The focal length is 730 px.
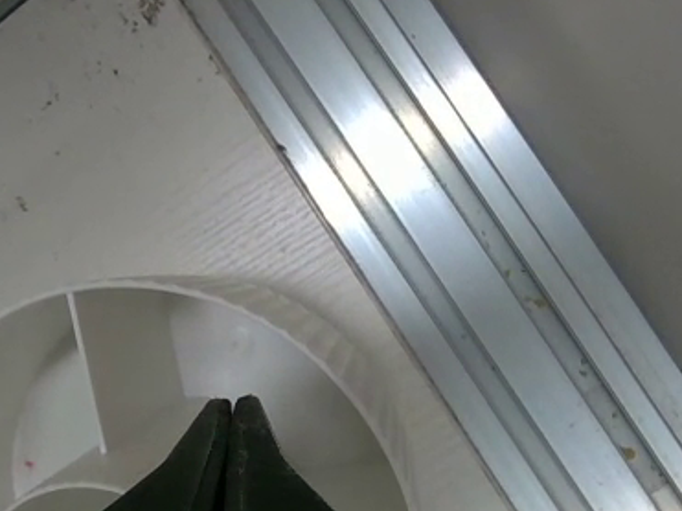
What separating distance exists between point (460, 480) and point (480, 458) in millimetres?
11

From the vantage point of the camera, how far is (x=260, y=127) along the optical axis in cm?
27.1

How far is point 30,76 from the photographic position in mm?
277

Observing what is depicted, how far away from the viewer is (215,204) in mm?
271

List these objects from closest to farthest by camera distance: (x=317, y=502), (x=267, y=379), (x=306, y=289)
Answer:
(x=317, y=502) < (x=267, y=379) < (x=306, y=289)

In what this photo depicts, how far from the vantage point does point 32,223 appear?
27.6 cm

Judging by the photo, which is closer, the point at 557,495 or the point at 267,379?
the point at 267,379

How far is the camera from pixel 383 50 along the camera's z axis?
0.928ft

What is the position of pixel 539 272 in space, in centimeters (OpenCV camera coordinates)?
(7.3, 0.7, 27.8)

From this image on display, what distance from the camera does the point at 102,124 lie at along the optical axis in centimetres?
27.4

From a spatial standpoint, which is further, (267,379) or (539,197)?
(539,197)

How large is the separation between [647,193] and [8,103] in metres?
0.240

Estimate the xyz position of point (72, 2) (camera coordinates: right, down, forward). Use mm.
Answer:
(-103, -97, 276)

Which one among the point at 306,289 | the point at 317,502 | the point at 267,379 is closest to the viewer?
the point at 317,502

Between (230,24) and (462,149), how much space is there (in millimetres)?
101

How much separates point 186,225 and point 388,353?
0.089m

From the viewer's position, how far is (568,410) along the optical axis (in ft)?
0.903

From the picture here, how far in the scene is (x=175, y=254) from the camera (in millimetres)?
271

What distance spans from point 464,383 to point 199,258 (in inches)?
4.31

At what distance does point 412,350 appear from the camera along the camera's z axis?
27.5 cm

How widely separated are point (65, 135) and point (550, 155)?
18.2cm

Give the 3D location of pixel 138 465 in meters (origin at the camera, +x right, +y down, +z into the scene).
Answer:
(-0.047, 0.049, 0.162)

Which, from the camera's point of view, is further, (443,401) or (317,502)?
(443,401)
